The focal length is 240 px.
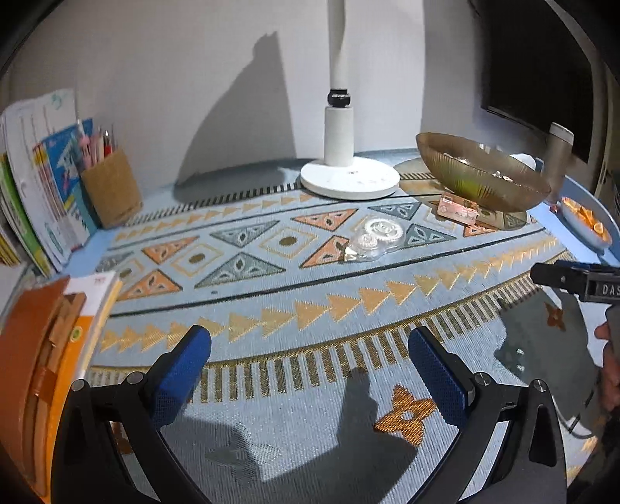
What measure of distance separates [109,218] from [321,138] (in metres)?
0.414

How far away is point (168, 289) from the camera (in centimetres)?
20.0

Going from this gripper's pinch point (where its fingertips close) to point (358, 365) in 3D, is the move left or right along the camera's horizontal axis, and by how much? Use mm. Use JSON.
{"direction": "right", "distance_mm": 33}

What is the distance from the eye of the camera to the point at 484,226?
25.9 cm

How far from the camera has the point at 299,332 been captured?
164 millimetres

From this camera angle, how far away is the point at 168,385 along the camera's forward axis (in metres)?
0.066

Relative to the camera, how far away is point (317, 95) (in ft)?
1.149

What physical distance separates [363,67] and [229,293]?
1.424 ft

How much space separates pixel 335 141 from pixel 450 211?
0.661ft

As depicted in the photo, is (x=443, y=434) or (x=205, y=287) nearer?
(x=443, y=434)

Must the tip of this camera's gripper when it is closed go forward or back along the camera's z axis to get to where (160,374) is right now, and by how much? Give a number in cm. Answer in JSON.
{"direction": "back", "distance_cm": 6.4}

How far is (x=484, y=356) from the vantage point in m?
0.130

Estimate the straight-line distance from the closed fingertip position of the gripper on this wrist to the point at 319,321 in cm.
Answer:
4.3

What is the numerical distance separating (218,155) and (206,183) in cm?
5.7

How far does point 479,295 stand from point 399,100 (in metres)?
0.400

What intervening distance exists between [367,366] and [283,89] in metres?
0.417

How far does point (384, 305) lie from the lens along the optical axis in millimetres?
178

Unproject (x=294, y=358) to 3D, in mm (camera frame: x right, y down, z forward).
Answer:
(-8, 66, 149)

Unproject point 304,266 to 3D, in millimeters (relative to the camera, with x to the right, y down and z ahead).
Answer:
(-3, 7, 218)

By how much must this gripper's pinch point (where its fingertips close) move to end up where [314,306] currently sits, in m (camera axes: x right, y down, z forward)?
(0.005, 0.002, 0.052)

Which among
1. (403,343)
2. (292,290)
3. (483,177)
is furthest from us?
(483,177)

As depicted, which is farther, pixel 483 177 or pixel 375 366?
pixel 483 177

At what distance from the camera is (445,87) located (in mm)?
351

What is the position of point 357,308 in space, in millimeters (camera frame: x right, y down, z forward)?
(39, 38, 179)

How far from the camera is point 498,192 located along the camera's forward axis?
228 millimetres

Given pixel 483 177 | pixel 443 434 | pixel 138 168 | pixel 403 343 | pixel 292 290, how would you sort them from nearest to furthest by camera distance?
pixel 443 434 < pixel 403 343 < pixel 292 290 < pixel 483 177 < pixel 138 168

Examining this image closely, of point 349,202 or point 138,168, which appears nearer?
point 349,202
